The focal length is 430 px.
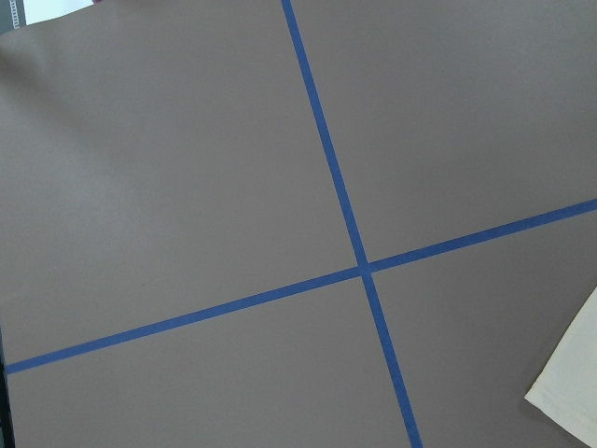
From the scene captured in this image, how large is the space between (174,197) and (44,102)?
0.212 meters

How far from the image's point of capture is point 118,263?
1.537 ft

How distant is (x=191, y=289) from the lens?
1.481ft

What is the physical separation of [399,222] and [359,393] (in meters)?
0.169

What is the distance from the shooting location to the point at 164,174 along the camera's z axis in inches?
18.89

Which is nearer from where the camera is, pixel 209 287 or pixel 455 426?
pixel 455 426

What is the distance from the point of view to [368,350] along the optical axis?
0.415 m

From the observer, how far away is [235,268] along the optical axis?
449 mm

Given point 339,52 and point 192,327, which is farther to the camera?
point 339,52

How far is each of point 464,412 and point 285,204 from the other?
0.259 meters

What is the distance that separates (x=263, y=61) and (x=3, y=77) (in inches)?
13.01

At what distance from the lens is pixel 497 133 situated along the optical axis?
43.4 centimetres

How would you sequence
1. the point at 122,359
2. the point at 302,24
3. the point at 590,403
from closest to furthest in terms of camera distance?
the point at 590,403 → the point at 122,359 → the point at 302,24

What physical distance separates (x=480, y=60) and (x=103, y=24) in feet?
1.445

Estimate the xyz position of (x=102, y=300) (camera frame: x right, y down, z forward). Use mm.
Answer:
(-210, 79, 463)

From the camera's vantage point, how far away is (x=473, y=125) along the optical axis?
439 mm

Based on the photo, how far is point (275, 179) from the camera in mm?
460

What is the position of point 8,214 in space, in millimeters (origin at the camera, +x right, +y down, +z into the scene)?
(-335, -14, 499)

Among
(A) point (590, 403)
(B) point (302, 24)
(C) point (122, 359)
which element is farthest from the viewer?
(B) point (302, 24)

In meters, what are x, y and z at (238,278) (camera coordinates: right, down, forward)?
(-0.062, 0.054, 0.446)

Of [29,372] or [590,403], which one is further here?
[29,372]

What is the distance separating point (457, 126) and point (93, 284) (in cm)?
41.7

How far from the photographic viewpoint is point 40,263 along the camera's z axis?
18.95 inches
